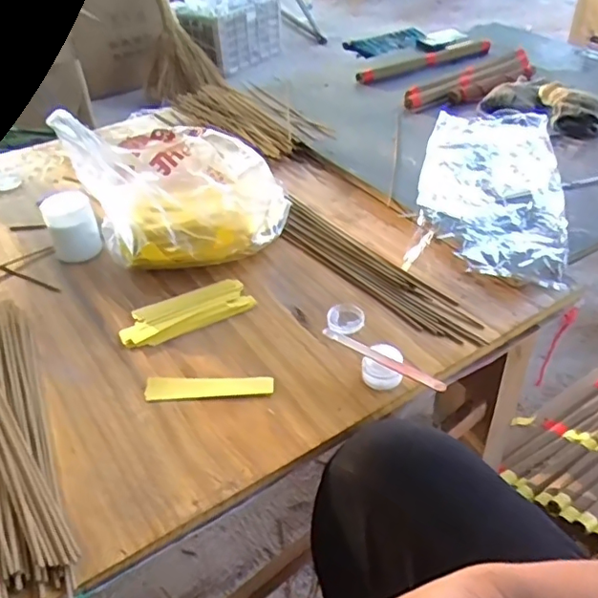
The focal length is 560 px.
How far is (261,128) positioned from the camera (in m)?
0.906

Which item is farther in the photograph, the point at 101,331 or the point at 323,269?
the point at 323,269

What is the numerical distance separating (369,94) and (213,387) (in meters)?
0.702

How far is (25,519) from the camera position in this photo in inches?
16.09

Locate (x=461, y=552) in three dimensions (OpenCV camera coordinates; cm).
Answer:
(11.0, 17.1, 37.7)

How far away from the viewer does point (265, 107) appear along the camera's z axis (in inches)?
38.42

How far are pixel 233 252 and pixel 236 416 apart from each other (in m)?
0.216

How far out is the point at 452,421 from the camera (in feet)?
2.281

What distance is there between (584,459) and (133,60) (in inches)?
80.18

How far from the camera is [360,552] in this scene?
0.397 metres

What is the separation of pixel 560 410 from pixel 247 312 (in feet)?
2.063

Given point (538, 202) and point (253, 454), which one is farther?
point (538, 202)

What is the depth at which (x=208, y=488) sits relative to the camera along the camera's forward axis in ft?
1.421

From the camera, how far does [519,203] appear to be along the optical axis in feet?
2.174

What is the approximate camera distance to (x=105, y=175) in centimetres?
66.3

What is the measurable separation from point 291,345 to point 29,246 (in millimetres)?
381

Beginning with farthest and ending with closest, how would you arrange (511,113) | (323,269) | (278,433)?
1. (511,113)
2. (323,269)
3. (278,433)

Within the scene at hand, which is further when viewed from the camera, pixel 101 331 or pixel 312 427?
pixel 101 331

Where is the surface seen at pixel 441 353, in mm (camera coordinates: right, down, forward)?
(135, 52, 529)

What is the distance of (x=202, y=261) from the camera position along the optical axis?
628 millimetres

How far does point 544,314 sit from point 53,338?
0.503 meters

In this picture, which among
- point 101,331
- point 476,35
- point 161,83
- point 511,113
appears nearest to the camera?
point 101,331

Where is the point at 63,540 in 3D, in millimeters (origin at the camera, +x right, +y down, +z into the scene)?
(-167, 171, 396)
